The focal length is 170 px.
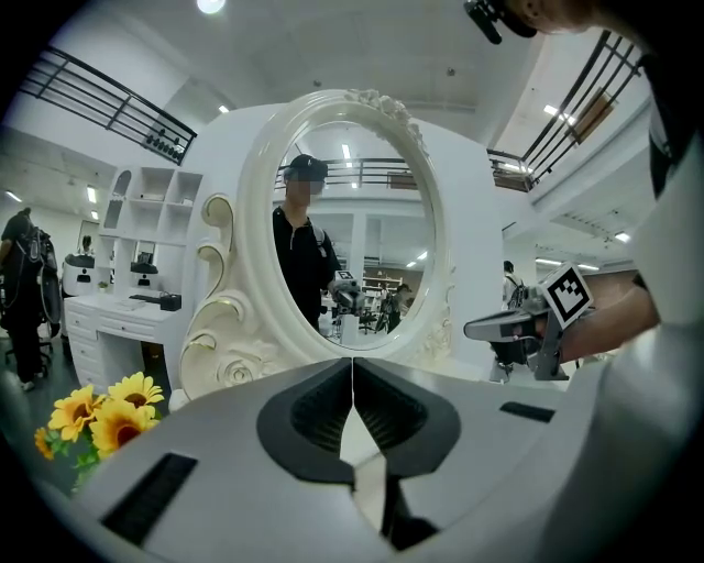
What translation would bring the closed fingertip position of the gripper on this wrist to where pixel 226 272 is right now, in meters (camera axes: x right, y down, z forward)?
(-0.164, -0.061, 0.070)

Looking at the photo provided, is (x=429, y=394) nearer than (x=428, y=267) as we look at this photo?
Yes

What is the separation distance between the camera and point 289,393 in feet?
0.211

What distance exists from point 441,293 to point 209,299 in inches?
20.53

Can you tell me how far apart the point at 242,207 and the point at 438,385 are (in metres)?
0.255

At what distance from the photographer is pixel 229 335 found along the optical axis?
185mm

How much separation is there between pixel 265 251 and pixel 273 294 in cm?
5.7

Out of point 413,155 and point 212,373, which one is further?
point 413,155

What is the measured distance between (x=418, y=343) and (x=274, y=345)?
0.330 m

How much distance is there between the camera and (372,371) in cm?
8.7

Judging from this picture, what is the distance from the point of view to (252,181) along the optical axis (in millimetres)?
184

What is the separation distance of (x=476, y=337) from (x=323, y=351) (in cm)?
23.8

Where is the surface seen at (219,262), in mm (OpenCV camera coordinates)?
(-162, -20, 174)

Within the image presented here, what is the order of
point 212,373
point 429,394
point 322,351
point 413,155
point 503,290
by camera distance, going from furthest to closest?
point 503,290 → point 413,155 → point 322,351 → point 212,373 → point 429,394

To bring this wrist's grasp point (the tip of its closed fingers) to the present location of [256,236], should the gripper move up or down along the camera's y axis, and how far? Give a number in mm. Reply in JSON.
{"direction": "up", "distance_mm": 106}

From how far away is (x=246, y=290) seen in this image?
0.625ft

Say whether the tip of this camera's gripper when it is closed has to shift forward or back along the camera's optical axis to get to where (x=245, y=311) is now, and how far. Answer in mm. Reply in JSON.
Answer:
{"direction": "forward", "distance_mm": 80}

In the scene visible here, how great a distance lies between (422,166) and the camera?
0.430 m

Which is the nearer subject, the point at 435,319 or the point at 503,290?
the point at 435,319

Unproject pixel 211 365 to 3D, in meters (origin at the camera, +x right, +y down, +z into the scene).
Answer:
(-0.178, 0.113, 0.163)

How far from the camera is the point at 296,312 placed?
224mm

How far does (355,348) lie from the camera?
12.82 inches

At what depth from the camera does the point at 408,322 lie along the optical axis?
0.418 m

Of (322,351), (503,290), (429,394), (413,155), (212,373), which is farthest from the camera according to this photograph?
(503,290)

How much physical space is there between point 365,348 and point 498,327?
248mm

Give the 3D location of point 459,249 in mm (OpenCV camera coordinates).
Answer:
(415, -113, 562)

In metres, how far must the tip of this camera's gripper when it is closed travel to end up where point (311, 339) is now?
0.145
